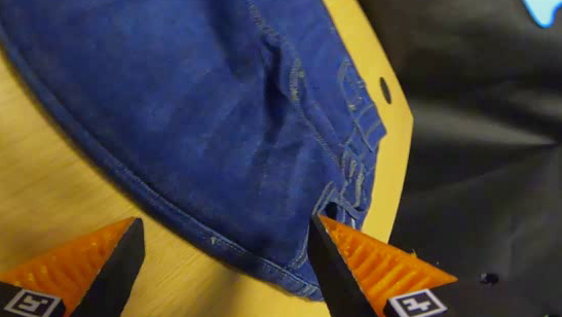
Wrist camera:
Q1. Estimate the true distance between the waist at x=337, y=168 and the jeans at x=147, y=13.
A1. approximately 22.3 centimeters

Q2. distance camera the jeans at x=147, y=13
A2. approximately 17.7 centimeters

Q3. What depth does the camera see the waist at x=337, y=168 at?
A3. approximately 30.9 centimeters

